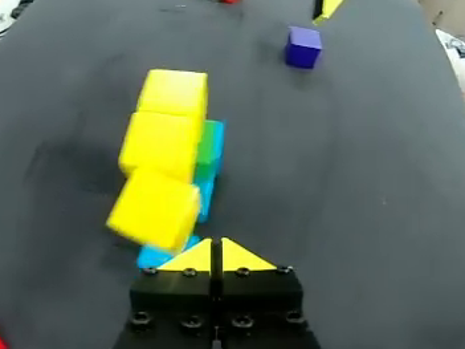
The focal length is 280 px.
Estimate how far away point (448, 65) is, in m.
0.31
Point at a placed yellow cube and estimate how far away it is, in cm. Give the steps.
Position in the image: (159, 142)
Opposite edges: (123, 142), (196, 150)
Size in pixels = √((196 − 123)² + (150 − 142)²) = 73 px
Actual size ≈ 3.7 cm
Depth = focal length × actual size / size in pixels = 280 × 3.7 / 73 = 14.2 cm
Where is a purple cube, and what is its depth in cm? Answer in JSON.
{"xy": [304, 47], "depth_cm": 26.0}
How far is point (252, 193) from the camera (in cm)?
21.5
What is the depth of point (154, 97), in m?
0.15
